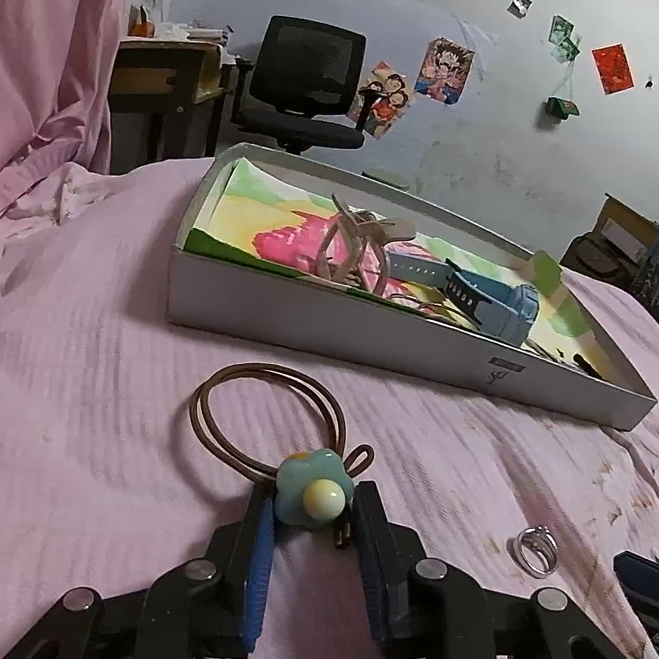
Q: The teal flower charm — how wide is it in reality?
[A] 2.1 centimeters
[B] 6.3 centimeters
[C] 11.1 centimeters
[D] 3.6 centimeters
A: A
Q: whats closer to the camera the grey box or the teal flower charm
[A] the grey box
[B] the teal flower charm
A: B
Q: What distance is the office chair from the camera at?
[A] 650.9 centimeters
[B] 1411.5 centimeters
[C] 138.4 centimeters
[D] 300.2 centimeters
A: C
